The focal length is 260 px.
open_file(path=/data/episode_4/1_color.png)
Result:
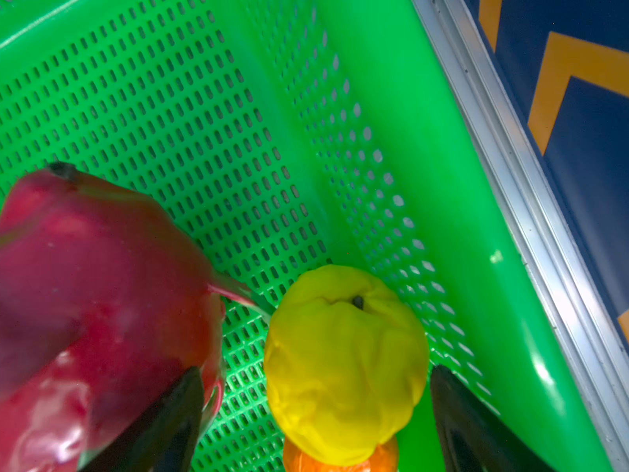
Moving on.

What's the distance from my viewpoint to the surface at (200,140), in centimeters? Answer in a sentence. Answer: The surface at (200,140) is at a depth of 15.8 centimetres.
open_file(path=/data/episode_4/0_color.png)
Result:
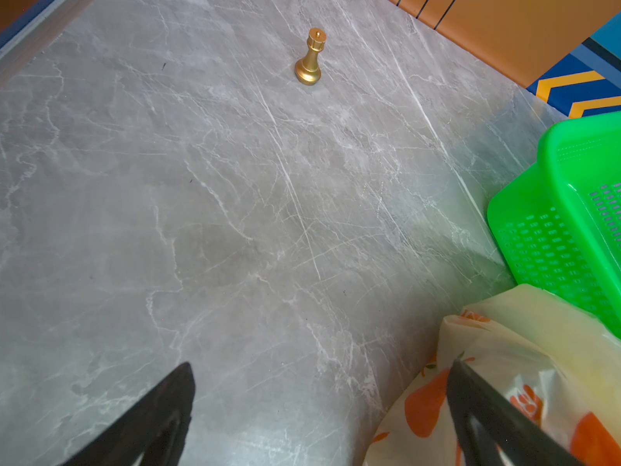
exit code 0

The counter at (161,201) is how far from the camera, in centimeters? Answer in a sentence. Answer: The range from the camera to the counter at (161,201) is 21.1 centimetres.
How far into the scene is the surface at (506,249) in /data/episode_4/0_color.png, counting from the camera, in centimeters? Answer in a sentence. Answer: The distance from the camera to the surface at (506,249) in /data/episode_4/0_color.png is 27.7 centimetres.
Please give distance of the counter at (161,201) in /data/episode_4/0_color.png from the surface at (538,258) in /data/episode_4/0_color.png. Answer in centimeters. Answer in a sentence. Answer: Taking depth into account, the counter at (161,201) in /data/episode_4/0_color.png and the surface at (538,258) in /data/episode_4/0_color.png are 34.5 centimetres apart.
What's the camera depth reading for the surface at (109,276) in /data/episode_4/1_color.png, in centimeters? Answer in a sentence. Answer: The surface at (109,276) in /data/episode_4/1_color.png lies at roughly 7.7 centimetres from the camera.
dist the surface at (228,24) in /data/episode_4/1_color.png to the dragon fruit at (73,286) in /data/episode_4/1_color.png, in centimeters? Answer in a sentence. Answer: The surface at (228,24) in /data/episode_4/1_color.png and the dragon fruit at (73,286) in /data/episode_4/1_color.png sit about 15.0 centimetres from each other.
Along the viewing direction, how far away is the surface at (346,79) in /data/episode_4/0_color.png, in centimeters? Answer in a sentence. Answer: Judging by eye, the surface at (346,79) in /data/episode_4/0_color.png is 30.6 centimetres from the camera.
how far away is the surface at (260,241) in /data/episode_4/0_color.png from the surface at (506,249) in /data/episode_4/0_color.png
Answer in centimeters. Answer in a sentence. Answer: distance from the surface at (506,249) in /data/episode_4/0_color.png to the surface at (260,241) in /data/episode_4/0_color.png is roughly 26.4 centimetres
